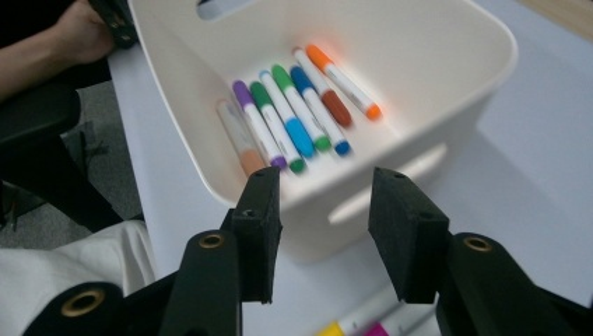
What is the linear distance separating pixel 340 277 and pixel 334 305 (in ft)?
0.073

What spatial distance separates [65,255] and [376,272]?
15.56 inches

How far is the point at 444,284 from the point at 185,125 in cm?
15.7

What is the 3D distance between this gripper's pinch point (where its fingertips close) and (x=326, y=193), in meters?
0.031

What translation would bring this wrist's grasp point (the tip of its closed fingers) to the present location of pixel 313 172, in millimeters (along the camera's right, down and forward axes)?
(9, -2, 188)

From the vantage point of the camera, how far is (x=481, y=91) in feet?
0.463

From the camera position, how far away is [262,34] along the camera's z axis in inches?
13.63

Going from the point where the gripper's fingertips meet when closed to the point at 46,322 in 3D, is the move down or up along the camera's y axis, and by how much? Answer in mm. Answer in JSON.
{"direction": "down", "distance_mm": 19}

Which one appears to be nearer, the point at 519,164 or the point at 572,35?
the point at 519,164

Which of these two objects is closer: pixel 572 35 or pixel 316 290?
pixel 316 290

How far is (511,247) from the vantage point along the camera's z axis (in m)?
0.243

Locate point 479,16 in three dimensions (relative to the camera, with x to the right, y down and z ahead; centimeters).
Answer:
(10.3, -8.6, 17.0)

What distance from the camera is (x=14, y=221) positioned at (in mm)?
1209

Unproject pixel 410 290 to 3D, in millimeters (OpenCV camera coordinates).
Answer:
(28, 30, 73)

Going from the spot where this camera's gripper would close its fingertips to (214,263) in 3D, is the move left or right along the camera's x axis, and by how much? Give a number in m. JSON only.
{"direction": "left", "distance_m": 0.025}

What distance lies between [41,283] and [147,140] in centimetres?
18.8

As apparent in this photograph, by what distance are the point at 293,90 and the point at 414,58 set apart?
0.134 m

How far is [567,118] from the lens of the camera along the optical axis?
28.8 cm

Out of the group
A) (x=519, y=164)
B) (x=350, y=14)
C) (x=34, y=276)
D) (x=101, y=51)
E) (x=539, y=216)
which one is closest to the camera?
(x=539, y=216)

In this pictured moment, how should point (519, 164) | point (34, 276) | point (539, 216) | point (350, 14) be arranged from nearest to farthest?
point (539, 216) → point (519, 164) → point (350, 14) → point (34, 276)

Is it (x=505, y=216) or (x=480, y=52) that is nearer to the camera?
(x=480, y=52)

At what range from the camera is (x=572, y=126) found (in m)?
0.283

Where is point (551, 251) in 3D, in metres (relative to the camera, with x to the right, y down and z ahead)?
(0.200, 0.065, 0.237)

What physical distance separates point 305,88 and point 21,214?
1.456 meters

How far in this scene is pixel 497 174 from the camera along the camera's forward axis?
0.897 ft

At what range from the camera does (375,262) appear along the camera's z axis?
0.835 feet

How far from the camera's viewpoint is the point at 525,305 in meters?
0.050
